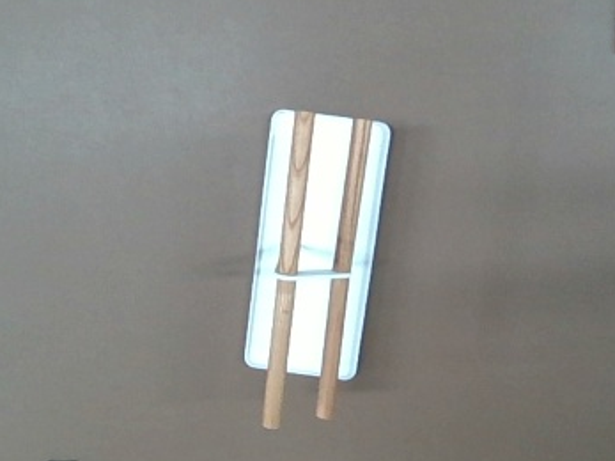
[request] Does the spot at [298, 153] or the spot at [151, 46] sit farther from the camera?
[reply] the spot at [151, 46]
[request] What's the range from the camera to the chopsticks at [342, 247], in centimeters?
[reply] approximately 57.5 centimeters
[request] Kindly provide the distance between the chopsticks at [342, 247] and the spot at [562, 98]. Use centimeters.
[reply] approximately 23.7 centimeters
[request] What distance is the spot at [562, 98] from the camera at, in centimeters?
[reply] approximately 60.2 centimeters
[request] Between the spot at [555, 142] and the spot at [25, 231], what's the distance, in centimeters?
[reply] approximately 49.2 centimeters
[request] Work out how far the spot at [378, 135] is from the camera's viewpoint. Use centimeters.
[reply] approximately 60.2 centimeters
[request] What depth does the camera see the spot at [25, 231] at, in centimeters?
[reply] approximately 64.7 centimeters
